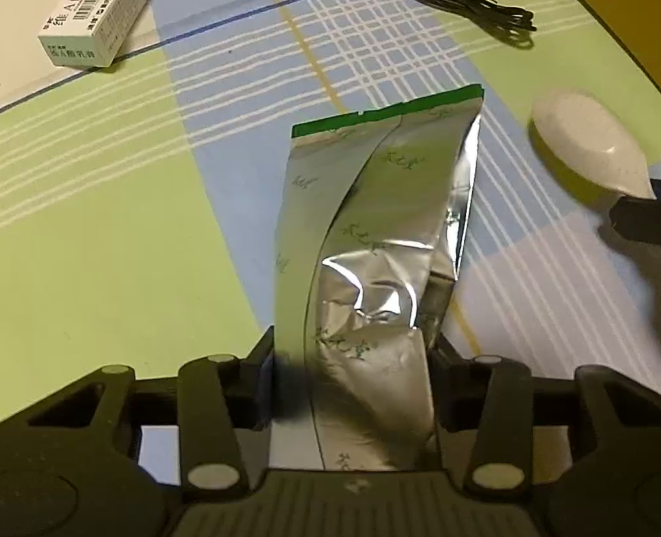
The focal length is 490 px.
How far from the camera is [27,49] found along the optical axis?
0.747 feet

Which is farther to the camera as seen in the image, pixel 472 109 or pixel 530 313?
pixel 530 313

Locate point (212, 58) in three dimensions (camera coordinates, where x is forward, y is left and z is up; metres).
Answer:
(0.224, 0.061, 0.105)

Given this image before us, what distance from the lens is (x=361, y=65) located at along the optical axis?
0.223m

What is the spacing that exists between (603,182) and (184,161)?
0.582ft

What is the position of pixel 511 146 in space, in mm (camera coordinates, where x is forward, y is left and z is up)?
(209, -83, 55)

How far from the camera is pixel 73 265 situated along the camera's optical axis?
0.188 metres

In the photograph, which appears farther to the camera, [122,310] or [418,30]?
[418,30]

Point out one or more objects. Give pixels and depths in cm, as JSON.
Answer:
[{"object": "foil pouch", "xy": [373, 262], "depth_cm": 11.7}]

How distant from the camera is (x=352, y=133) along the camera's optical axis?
0.467 feet

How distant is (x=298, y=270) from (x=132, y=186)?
116mm

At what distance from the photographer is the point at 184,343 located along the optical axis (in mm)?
179

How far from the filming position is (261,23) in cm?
23.2

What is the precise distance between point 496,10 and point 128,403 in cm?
25.1

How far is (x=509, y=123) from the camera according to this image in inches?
8.39

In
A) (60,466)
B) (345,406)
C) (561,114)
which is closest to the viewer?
(60,466)

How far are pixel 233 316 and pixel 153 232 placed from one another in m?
0.050

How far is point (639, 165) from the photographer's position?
0.163m
